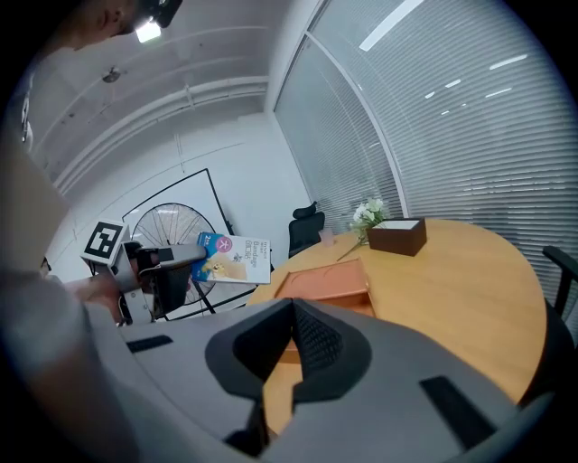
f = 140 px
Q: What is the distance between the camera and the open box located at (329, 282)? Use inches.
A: ~13.2 in
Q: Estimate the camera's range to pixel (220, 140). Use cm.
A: ~150.6 cm
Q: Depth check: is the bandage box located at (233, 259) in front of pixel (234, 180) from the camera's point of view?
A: Yes
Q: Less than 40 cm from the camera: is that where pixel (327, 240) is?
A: No
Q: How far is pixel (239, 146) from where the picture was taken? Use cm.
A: ~156.1 cm
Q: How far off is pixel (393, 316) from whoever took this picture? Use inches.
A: ~8.7 in
